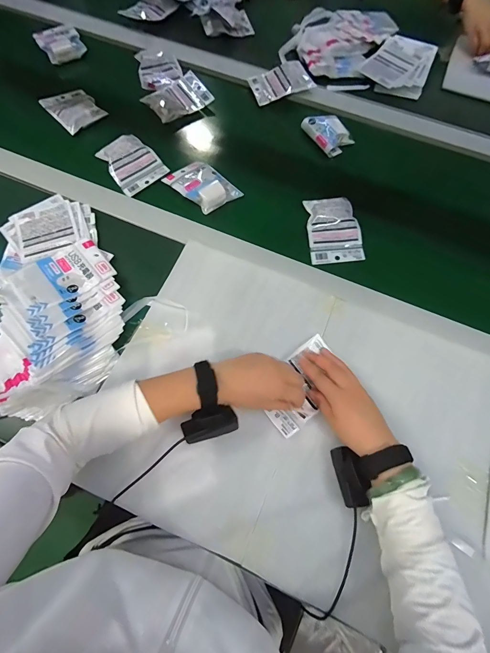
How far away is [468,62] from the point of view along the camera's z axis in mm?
745

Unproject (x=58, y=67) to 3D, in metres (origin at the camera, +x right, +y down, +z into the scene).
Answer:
(-0.432, -0.601, 0.738)

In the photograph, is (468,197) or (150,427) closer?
(150,427)

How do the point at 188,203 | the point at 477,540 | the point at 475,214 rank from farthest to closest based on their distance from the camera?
the point at 475,214
the point at 188,203
the point at 477,540

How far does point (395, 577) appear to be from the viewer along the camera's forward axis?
1.110ft

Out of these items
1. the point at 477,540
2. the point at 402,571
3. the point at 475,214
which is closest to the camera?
the point at 402,571

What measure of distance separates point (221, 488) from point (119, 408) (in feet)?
0.592

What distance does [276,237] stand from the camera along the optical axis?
59.7 cm

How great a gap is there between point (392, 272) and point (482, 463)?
476 mm

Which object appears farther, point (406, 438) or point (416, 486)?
point (406, 438)

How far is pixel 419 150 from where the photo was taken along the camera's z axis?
27.12 inches

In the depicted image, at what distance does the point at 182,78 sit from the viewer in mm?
722

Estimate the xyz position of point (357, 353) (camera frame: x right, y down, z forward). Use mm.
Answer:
(177, 42, 499)

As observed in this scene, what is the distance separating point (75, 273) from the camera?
0.518 meters

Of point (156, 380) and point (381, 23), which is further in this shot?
point (381, 23)

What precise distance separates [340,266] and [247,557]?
2.207 feet

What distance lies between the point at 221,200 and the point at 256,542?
1.808ft

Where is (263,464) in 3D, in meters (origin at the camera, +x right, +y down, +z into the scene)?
(0.025, 0.190, 0.440)

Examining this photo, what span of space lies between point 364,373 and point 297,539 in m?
0.246

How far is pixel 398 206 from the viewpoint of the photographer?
2.455 ft

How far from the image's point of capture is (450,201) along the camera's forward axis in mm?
698

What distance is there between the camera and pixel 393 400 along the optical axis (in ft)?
1.558

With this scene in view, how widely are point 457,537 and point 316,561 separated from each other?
184 millimetres
